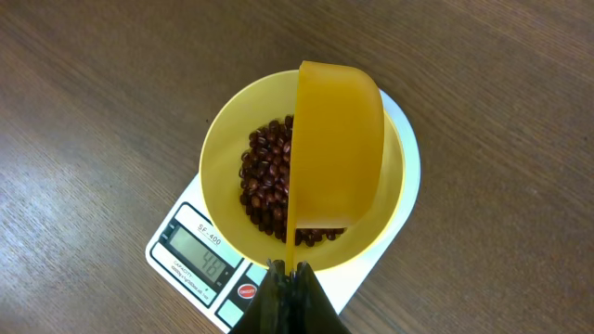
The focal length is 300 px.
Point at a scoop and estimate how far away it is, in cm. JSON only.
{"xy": [337, 149], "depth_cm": 10.1}
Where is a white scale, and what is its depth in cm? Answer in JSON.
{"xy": [213, 276], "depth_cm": 23.5}
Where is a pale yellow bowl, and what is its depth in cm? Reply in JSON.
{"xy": [263, 103], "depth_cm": 20.2}
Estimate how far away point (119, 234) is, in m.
0.269
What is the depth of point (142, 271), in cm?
26.1
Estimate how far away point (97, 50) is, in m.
0.307
